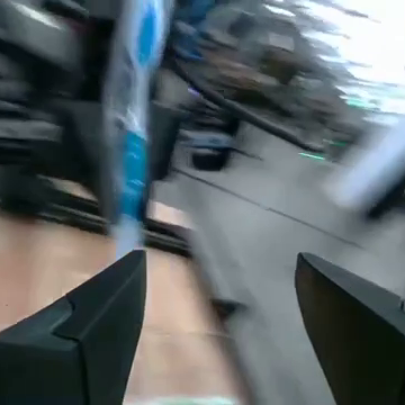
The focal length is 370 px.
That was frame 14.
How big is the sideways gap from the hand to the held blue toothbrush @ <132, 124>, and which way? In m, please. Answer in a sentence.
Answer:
For the fingers to line up with the held blue toothbrush @ <132, 124>, the hand should shift 0.043 meters left.
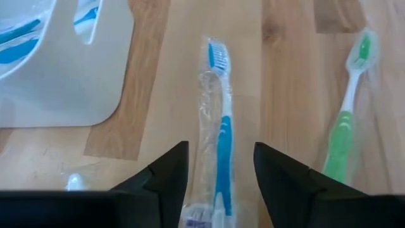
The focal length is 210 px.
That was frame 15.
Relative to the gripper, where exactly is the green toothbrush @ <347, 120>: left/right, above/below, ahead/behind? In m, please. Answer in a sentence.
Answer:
Seen from the gripper's frame, the fingertips reach the green toothbrush @ <347, 120> by moving 0.088 meters right, 0.004 meters up and 0.032 meters forward.
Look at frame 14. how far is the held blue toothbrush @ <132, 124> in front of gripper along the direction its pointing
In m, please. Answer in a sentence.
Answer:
Along where the gripper points, the separation between its tips and the held blue toothbrush @ <132, 124> is 0.116 meters.
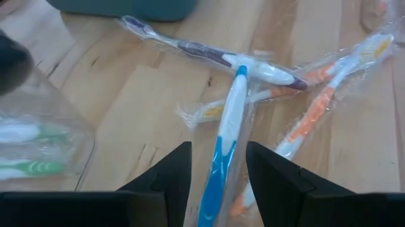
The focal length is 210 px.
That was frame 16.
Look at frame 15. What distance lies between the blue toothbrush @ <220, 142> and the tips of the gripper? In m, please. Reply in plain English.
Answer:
Straight-line range from the fingertips to the blue toothbrush @ <220, 142>: 0.037 meters.
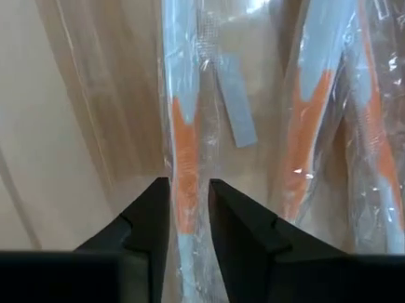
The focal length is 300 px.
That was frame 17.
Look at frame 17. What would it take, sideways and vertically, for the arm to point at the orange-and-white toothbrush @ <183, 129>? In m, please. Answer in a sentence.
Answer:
To center the orange-and-white toothbrush @ <183, 129> on the tool axis, the gripper moves 0.002 meters left and 0.017 meters up.
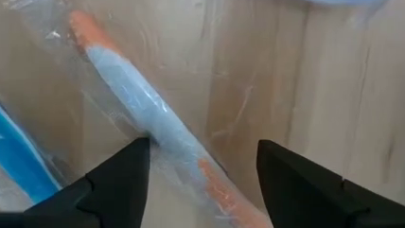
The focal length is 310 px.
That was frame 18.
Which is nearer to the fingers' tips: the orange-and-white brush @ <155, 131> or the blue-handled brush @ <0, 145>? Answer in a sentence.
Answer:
Of the orange-and-white brush @ <155, 131> and the blue-handled brush @ <0, 145>, the manipulator's fingertips sit nearer to the orange-and-white brush.
